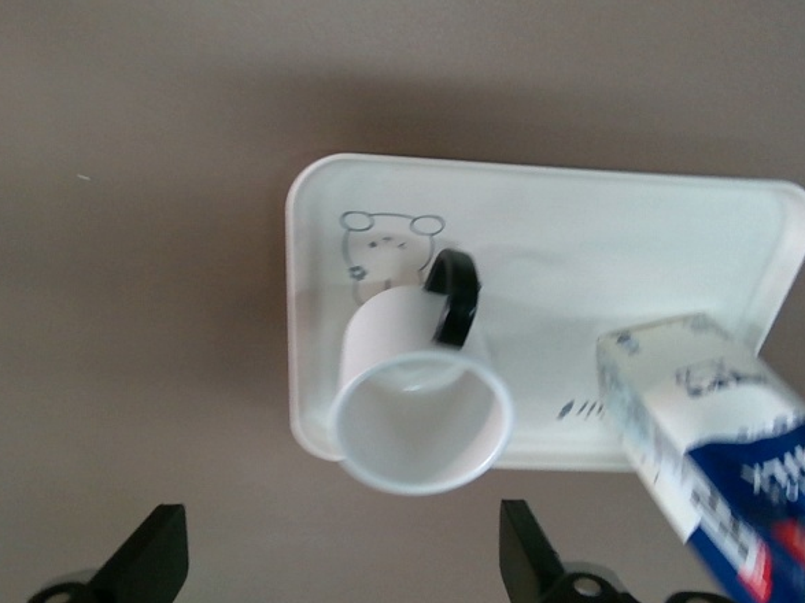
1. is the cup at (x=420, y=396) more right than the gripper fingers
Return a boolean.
true
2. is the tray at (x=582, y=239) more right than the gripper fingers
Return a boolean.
true
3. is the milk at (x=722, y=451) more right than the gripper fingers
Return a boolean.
true
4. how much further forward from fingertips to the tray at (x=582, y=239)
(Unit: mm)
160 millimetres
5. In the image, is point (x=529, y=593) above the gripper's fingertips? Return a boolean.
false
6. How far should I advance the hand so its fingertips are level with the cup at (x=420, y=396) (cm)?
20.4 centimetres
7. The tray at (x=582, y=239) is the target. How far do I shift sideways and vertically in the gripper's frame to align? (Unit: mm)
right: 130 millimetres and up: 92 millimetres
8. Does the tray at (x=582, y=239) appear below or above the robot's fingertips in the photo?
above
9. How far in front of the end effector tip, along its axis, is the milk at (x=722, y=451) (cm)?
8.5 centimetres
